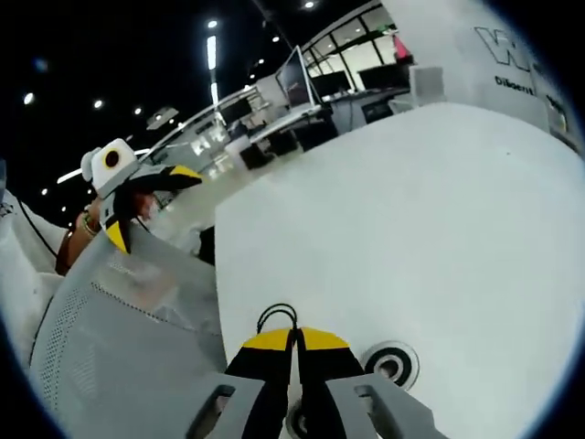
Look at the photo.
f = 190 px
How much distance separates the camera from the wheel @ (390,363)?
0.091 m.
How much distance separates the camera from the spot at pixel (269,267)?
0.239 m.
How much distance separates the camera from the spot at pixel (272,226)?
0.308 m.
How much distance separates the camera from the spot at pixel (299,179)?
0.409 m.
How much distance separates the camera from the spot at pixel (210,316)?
0.239 m.
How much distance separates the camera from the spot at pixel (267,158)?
3.562 m.
